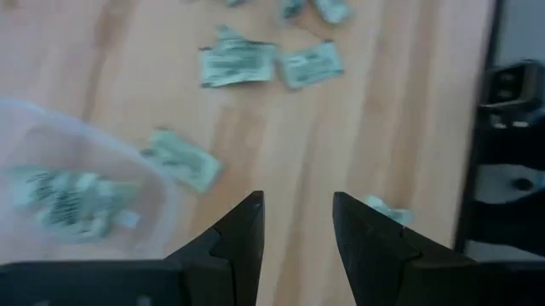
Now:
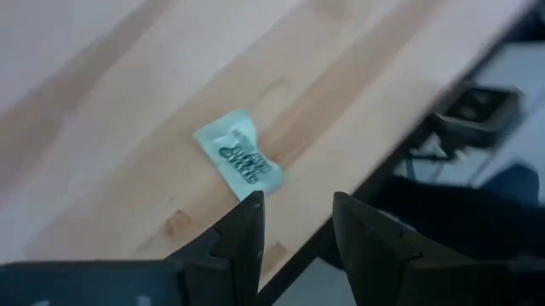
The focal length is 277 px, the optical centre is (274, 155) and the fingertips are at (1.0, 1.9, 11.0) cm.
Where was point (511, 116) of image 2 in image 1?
[537, 80]
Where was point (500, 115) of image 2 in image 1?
[528, 84]
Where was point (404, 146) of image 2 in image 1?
[477, 136]
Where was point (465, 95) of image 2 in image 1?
[495, 80]
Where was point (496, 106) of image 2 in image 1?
[521, 79]
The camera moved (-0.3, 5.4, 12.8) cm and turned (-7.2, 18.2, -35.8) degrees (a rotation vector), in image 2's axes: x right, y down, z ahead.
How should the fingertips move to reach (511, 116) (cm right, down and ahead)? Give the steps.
Same point in image 1: (537, 80)
Lens distortion: small
Without the rotation = (537, 80) rotated by (7.2, -18.2, 35.8) degrees = (414, 177)
Disparity in x = 414 - 511 = -97 px
Pixels from centre = 414 - 274 = 140 px
Depth = (focal length · move right - pixels from centre · move ahead) / disparity = (277 · (-0.3) - 140 · 12.8) / (-97) = (-83.1 - 1792) / (-97) = -1875.1 / (-97) = 19.3 cm
Right of the camera ≈ 16.7 cm
Down from the camera ≈ -2.7 cm
From the fingertips = (right, down, depth) - fingertips = (16.7, -2.7, 19.3) - (1.0, 1.9, 11.0) = (15.7, -4.6, 8.3) cm
Between the fingers? no
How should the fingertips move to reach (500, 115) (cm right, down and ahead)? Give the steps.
Same point in image 1: (528, 84)
Lens distortion: small
Without the rotation = (528, 84) rotated by (7.2, -18.2, 35.8) degrees = (408, 175)
Disparity in x = 408 - 500 = -92 px
Pixels from centre = 408 - 274 = 134 px
Depth = (focal length · move right - pixels from centre · move ahead) / disparity = (277 · (-0.3) - 134 · 12.8) / (-92) = (-83.1 - 1715.2) / (-92) = -1798.3 / (-92) = 19.5 cm
Right of the camera ≈ 16.1 cm
Down from the camera ≈ -2.9 cm
From the fingertips = (right, down, depth) - fingertips = (16.1, -2.9, 19.5) - (1.0, 1.9, 11.0) = (15.1, -4.8, 8.5) cm
Between the fingers? no
